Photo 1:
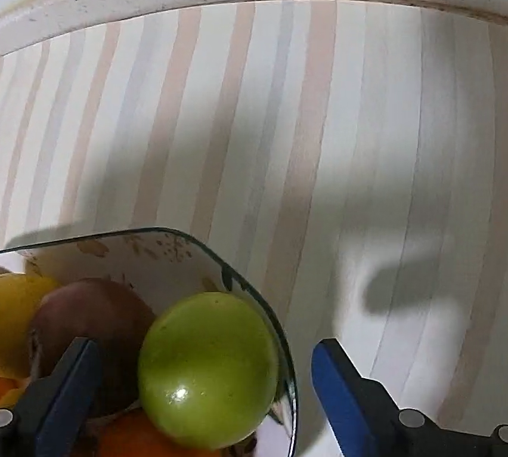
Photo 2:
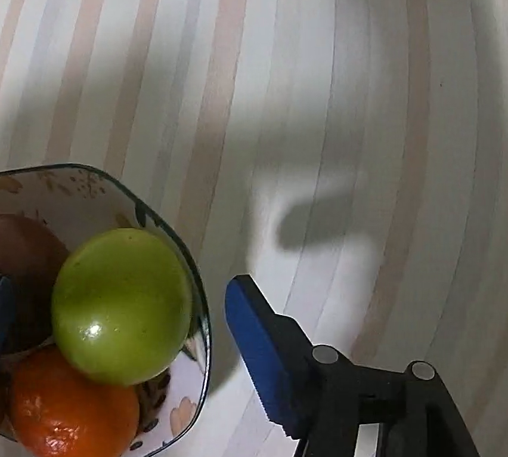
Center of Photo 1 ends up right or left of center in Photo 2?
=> left
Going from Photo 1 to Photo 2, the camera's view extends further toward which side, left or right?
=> right
